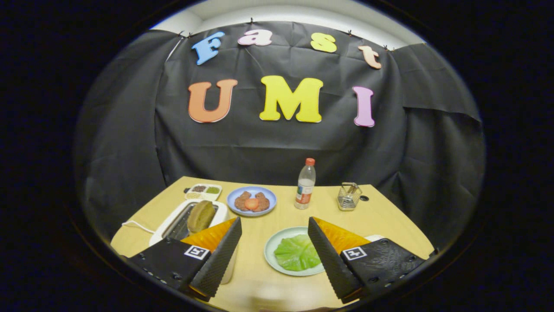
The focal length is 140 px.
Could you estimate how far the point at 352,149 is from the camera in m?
0.820

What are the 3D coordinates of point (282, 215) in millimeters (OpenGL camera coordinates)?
(7, -241, -483)

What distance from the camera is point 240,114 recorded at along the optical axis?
72.5 centimetres

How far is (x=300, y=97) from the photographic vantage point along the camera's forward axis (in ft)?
2.378

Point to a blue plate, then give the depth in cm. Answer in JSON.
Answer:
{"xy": [252, 213], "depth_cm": 43.8}

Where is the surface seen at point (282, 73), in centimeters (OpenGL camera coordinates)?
(1.1, 57.6, -67.2)

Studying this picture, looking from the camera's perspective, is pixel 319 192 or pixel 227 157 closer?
pixel 319 192

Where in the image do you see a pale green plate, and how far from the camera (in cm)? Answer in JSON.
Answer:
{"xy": [270, 247], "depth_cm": 30.3}

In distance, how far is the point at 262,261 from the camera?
0.258 m

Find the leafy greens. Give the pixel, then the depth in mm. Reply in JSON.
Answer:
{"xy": [297, 252], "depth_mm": 276}

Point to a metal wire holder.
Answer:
[349, 196]

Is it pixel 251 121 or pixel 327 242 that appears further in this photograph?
pixel 251 121

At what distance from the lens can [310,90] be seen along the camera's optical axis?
0.713m

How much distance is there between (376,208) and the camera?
500 millimetres

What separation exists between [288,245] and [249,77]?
3.003 ft

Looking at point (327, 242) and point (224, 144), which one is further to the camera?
point (224, 144)

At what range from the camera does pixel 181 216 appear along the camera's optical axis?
216 mm

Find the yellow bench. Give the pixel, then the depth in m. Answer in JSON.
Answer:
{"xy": [381, 216], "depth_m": 0.427}

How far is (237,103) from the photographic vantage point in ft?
2.319

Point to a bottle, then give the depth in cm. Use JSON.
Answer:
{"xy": [305, 184], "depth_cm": 49.1}

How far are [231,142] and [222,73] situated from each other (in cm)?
51.3

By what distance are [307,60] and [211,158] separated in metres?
0.914

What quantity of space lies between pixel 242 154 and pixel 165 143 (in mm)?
564
